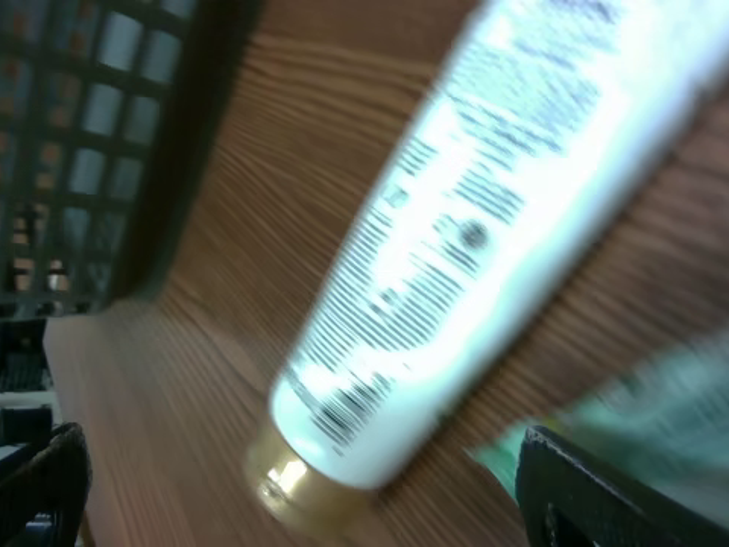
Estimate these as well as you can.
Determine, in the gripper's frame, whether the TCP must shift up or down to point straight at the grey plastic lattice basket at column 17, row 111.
up
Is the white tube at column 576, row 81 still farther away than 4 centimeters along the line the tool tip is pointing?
yes
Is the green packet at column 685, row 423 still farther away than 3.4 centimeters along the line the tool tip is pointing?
no
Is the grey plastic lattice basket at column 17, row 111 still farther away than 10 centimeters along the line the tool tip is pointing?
yes
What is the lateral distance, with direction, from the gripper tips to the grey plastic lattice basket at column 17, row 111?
left: 14.1 centimeters
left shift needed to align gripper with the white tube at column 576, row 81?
no
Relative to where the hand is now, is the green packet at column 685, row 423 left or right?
right
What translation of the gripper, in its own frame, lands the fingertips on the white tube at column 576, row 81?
right: 6.9 centimeters / up: 6.4 centimeters / forward: 6.0 centimeters
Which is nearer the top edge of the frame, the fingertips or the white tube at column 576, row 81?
the white tube at column 576, row 81
